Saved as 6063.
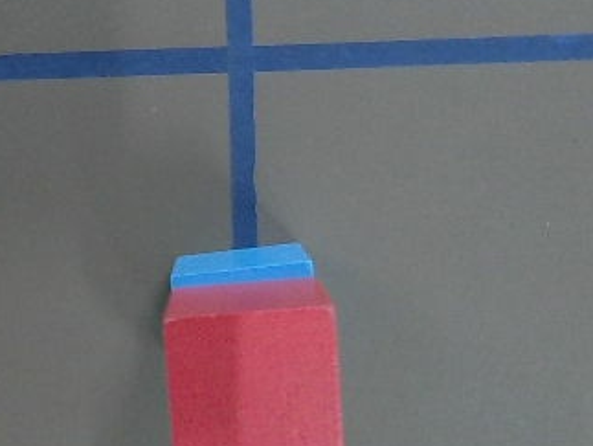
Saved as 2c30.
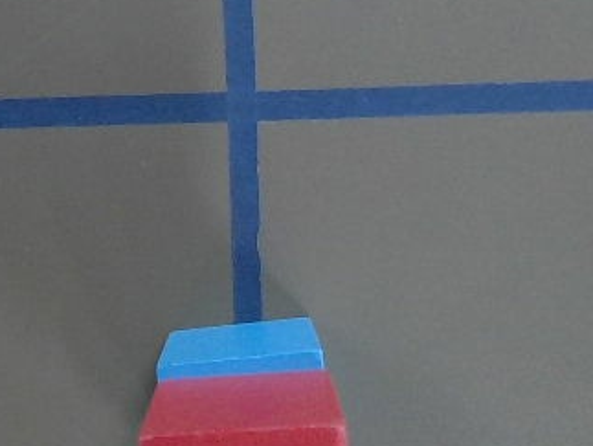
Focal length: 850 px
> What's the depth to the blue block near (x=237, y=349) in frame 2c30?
10.1 inches
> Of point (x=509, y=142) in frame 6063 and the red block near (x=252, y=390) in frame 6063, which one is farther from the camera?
point (x=509, y=142) in frame 6063
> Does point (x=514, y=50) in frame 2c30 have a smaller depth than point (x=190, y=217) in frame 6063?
yes
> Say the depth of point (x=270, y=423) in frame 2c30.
8.3 inches
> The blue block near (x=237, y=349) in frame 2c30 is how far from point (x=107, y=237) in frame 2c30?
2.5 inches
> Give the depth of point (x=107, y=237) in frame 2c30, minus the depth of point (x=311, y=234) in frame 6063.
-1.9 inches
